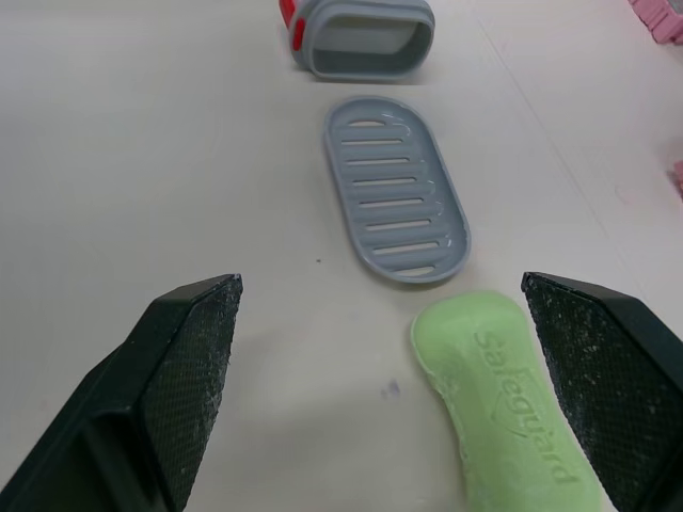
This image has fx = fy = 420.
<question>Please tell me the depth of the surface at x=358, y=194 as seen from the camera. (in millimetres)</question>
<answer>197 mm</answer>
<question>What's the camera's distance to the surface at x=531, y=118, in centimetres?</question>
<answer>25.0 cm</answer>
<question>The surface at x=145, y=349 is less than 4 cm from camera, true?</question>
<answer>no</answer>
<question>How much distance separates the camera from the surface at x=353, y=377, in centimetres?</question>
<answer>15.1 cm</answer>
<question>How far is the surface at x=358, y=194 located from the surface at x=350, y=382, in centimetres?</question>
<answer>8.8 cm</answer>
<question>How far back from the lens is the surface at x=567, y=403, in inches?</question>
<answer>3.3 in</answer>
